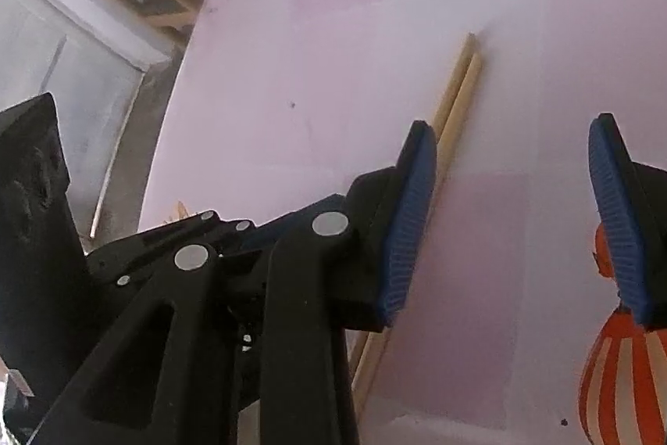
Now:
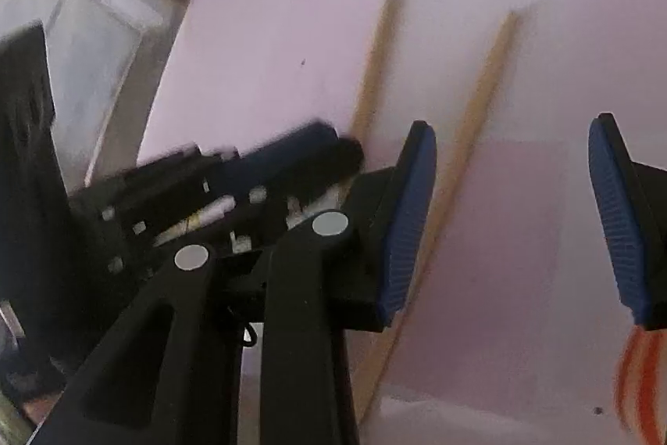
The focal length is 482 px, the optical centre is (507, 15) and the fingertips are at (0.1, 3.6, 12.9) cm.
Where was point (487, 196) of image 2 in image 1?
[460, 225]
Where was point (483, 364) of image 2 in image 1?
[459, 378]
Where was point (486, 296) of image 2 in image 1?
[460, 317]
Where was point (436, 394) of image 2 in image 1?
[419, 406]
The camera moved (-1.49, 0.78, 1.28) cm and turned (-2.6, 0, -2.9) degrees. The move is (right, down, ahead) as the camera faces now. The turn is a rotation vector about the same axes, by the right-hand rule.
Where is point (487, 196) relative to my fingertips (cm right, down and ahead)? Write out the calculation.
Same point in image 1: (460, 225)
Lens distortion: too large to triangulate
Depth by eye ≈ 16.0 cm
Right of the camera ≈ -0.7 cm
Down from the camera ≈ 6.3 cm
From the fingertips = (right, down, depth) − fingertips = (-0.7, 6.3, 16.0) − (0.1, 3.6, 12.9) = (-0.8, 2.7, 3.1) cm
If I closed now, would that point be between the fingertips? no
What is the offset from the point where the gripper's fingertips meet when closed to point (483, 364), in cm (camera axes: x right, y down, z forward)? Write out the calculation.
Same point in image 1: (459, 378)
Lens distortion: too large to triangulate
Depth by eye ≈ 12.5 cm
Right of the camera ≈ -0.8 cm
Down from the camera ≈ 11.2 cm
From the fingertips = (right, down, depth) − fingertips = (-0.8, 11.2, 12.5) − (0.1, 3.6, 12.9) = (-0.9, 7.6, -0.4) cm
If I closed now, would that point be between the fingertips? no
